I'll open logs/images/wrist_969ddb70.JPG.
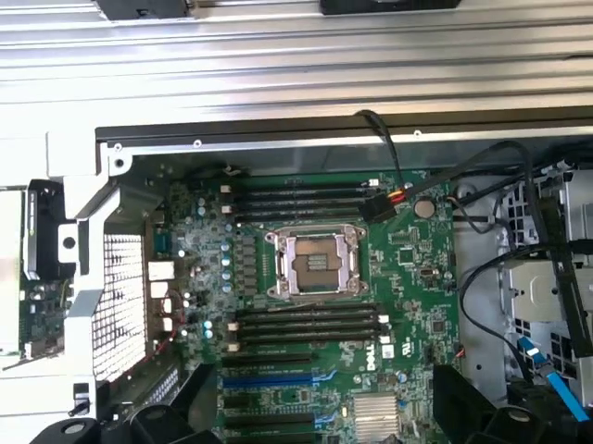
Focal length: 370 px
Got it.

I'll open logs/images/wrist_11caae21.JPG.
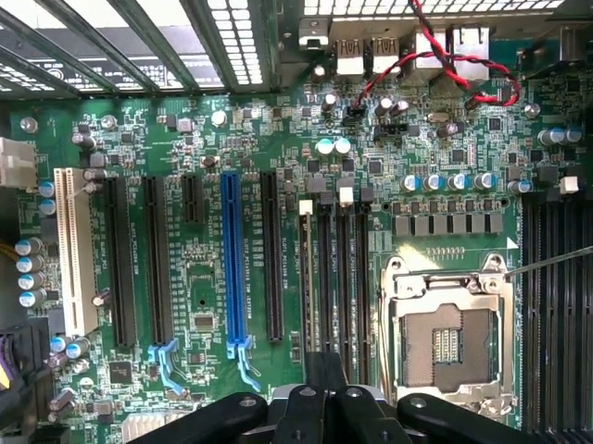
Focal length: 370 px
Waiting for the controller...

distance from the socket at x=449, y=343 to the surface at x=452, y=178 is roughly 9.2 cm
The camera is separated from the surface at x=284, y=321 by 20.2 cm.
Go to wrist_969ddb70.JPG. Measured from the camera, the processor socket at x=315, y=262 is 37.3 cm away.
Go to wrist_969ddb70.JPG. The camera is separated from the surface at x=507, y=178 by 37.7 cm.
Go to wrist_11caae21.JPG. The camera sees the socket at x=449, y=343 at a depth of 20.4 cm.
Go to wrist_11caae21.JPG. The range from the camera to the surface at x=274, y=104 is 19.6 cm.
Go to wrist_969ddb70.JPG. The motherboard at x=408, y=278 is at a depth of 37.5 cm.
